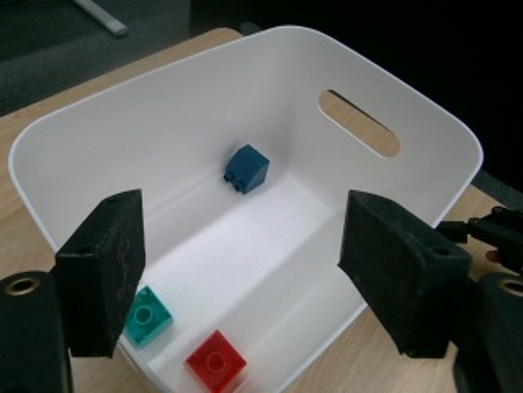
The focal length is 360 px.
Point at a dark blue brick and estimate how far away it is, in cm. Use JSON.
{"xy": [247, 169], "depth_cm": 35.0}
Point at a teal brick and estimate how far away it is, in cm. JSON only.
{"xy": [147, 315], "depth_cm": 26.7}
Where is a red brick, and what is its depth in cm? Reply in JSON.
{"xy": [214, 359], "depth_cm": 25.6}
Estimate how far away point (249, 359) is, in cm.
27.1
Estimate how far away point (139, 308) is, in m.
0.266
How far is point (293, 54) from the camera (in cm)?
30.5
